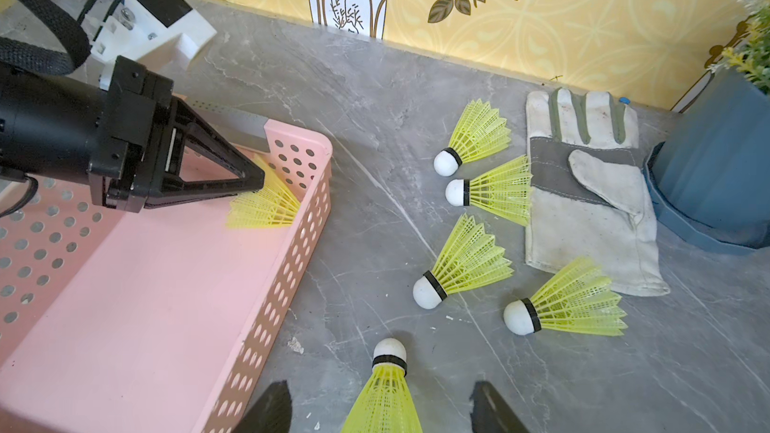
The lateral shift required before the jaws line up with the shuttlecock located at (384, 421) is 0.5 centimetres to the right.
The separation between the fingertips and the white work glove located at (592, 207) measures 34.6 centimetres.
Going by the hand-eye camera, the hand must shift toward the shuttlecock located at (384, 421) down.
Depth-wise, along the approach, the shuttlecock located at (384, 421) lies in front of the fingers by 7.7 centimetres.
